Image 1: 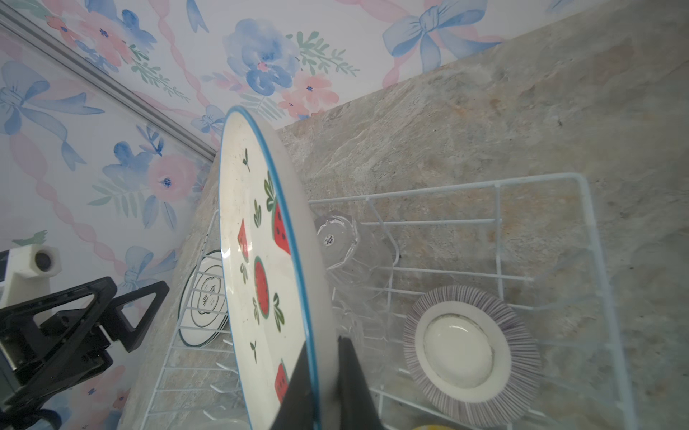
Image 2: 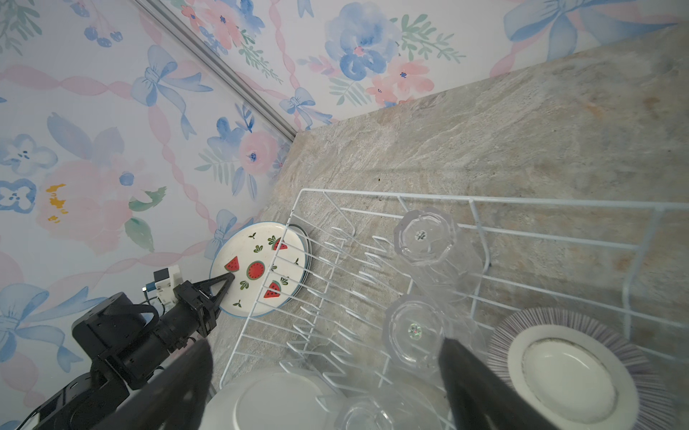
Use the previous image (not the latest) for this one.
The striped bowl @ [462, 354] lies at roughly 18.7 cm from the camera.
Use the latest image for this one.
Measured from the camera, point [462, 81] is 44.8 cm away.
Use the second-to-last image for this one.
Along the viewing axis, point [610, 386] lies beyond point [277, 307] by 5.3 cm.
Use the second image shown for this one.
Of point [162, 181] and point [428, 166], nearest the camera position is point [428, 166].
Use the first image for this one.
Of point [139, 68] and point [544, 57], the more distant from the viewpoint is point [139, 68].
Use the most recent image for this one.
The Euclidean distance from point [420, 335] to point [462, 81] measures 43.9 cm.
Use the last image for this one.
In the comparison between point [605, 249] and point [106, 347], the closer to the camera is point [605, 249].
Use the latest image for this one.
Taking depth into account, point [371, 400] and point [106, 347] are 36.9 cm apart.
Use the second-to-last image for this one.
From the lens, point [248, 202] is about 16.6 cm away.
